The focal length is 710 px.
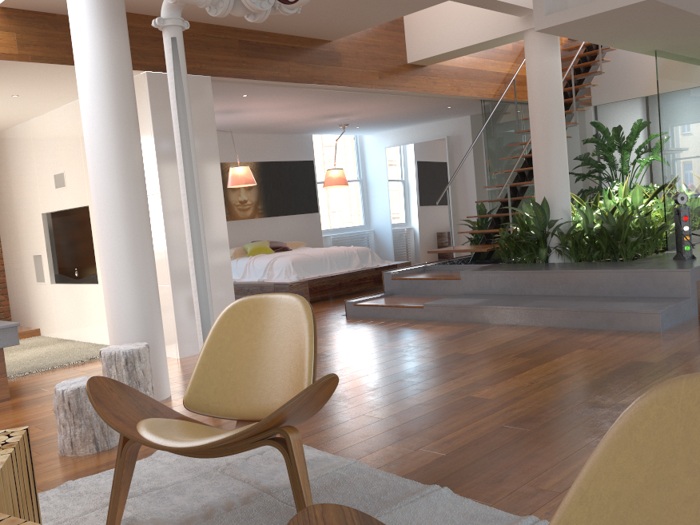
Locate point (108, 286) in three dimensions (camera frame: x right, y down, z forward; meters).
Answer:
(-1.45, 0.14, 4.23)

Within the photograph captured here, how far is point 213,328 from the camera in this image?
287cm

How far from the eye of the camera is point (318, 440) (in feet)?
10.7

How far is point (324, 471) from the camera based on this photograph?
2836 millimetres

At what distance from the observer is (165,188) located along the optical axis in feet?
18.3

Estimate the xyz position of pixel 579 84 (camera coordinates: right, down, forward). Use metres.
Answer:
(3.00, -2.33, 9.33)

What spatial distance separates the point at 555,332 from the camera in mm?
5279

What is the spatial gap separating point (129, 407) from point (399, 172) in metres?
9.88

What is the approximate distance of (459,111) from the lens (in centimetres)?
1047

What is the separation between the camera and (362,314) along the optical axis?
6.95m

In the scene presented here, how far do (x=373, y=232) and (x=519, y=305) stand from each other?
23.4ft

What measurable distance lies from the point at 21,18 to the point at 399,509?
4.23 metres

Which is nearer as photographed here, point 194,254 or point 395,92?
point 194,254

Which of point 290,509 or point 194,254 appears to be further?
point 194,254

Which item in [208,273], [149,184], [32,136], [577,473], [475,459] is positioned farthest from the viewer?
[32,136]

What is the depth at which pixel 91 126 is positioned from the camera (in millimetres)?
4152

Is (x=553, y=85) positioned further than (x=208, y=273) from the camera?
Yes

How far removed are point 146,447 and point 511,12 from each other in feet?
16.7

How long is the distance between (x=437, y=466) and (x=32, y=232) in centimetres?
603

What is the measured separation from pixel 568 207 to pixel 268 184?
5331mm

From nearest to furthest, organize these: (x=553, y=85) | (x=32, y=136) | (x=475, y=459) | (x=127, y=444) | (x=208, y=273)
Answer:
(x=127, y=444) < (x=475, y=459) < (x=208, y=273) < (x=553, y=85) < (x=32, y=136)

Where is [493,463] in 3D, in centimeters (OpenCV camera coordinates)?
(57, 79, 280)

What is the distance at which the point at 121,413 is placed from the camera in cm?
244
